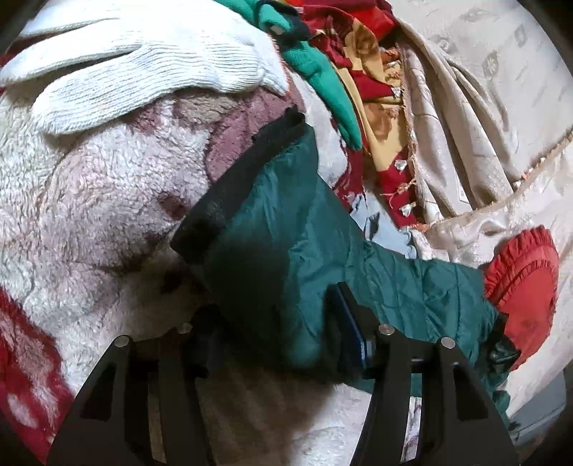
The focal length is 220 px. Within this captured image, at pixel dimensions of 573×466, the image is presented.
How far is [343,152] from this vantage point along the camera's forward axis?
0.24 meters

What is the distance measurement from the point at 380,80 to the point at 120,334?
54.4 centimetres

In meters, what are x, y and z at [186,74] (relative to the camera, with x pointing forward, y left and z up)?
(0.069, 0.042, 0.068)

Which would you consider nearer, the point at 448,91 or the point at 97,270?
the point at 97,270

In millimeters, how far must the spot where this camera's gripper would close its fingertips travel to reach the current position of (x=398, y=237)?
213

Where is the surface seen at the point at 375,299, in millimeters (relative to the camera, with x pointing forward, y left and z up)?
(170, -78, -55)

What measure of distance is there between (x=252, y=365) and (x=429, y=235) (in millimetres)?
387

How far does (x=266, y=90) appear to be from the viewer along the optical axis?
0.12 meters

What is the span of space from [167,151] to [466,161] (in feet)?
1.69

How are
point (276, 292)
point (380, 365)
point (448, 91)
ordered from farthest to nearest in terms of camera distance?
point (448, 91), point (276, 292), point (380, 365)

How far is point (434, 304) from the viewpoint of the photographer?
0.19m

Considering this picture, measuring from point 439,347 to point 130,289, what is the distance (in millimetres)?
134

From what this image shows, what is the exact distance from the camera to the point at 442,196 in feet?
1.14

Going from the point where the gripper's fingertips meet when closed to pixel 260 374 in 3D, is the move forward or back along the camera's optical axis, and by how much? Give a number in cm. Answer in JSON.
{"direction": "back", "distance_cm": 3.1}

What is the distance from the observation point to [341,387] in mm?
120

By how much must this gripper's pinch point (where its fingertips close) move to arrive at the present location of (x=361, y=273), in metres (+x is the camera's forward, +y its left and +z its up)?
(0.038, -0.062, 0.004)

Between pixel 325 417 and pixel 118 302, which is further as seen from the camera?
pixel 325 417

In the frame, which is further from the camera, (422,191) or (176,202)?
(422,191)

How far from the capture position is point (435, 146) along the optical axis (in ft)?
1.11

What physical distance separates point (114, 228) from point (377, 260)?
7.86 inches

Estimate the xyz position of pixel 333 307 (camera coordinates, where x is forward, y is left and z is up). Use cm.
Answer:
(10.5, -2.5, -3.6)

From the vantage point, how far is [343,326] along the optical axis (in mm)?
88

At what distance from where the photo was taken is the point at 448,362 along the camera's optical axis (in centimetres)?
5.2

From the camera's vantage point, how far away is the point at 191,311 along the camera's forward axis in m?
0.11

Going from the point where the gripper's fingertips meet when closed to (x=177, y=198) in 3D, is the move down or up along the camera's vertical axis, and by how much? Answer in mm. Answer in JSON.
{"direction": "up", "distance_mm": 50}

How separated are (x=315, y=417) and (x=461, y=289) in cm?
21.1

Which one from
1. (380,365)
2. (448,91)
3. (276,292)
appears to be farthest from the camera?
(448,91)
